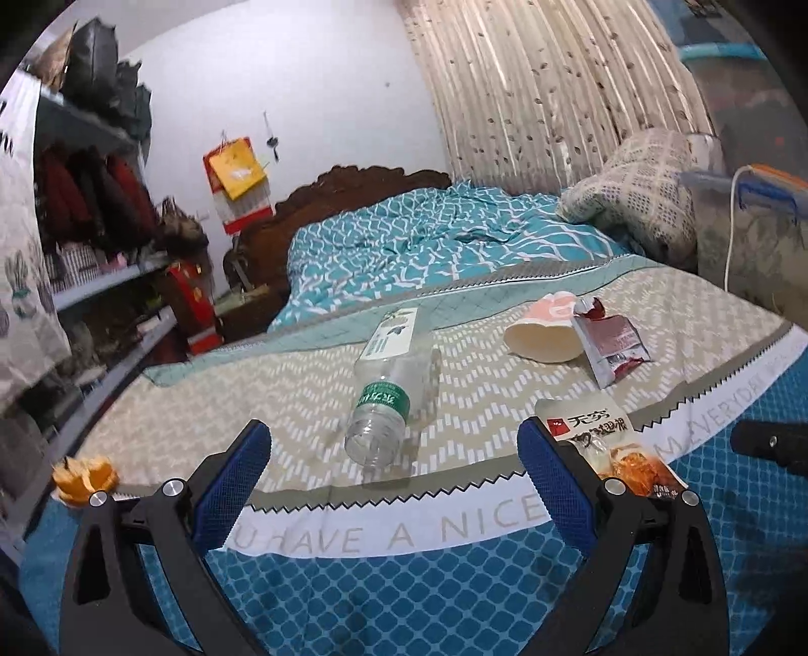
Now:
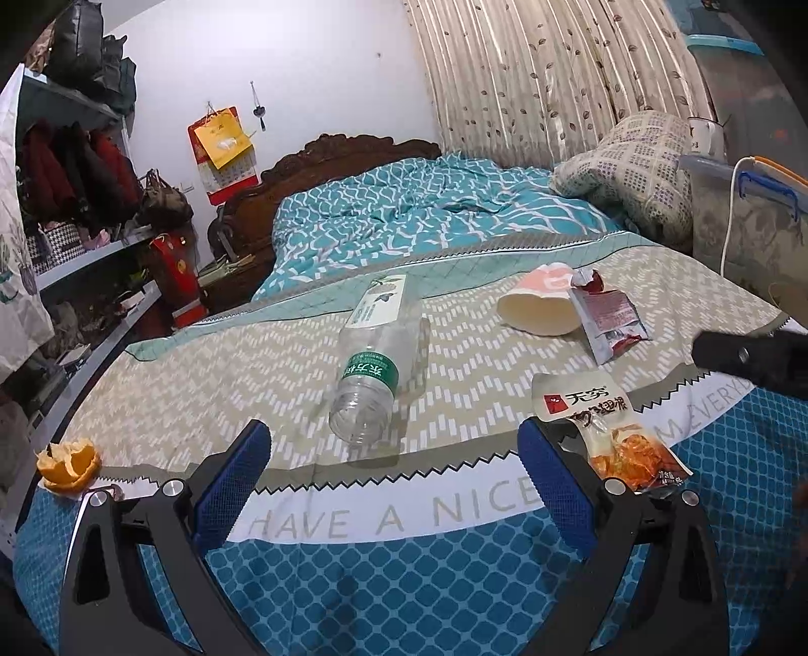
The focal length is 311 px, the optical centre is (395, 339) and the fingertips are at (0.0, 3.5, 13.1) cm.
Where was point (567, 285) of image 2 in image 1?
[570, 313]
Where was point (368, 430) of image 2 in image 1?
[381, 454]
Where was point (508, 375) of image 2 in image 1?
[514, 401]
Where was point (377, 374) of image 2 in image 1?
[390, 403]
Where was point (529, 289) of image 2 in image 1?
[535, 318]
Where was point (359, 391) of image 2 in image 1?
[373, 418]
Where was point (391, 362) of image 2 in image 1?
[403, 391]
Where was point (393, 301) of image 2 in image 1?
[405, 333]
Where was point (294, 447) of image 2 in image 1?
[311, 470]
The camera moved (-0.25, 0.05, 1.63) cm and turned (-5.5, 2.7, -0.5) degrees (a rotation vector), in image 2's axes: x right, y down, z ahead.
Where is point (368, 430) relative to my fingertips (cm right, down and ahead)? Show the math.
Match in image 1: (381, 454)
Lens distortion: too large to triangulate
Estimated depth ≈ 18.4 cm
Right of the camera ≈ -1.7 cm
Down from the camera ≈ 5.5 cm
Offset = (right, down, depth) − fingertips = (-1.7, 5.5, 18.4) − (0.0, 3.5, 13.1) = (-1.7, 2.0, 5.3) cm
Would closing now pinch that exact spot? no
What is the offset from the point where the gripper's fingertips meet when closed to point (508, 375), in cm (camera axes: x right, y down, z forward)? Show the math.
Match in image 1: (514, 401)
Lens distortion: too large to triangulate
Estimated depth ≈ 24.1 cm
Right of the camera ≈ 9.2 cm
Down from the camera ≈ 2.9 cm
Offset = (right, down, depth) − fingertips = (9.2, 2.9, 24.1) − (0.0, 3.5, 13.1) = (9.2, -0.6, 11.0) cm
Would closing now pinch that exact spot? no
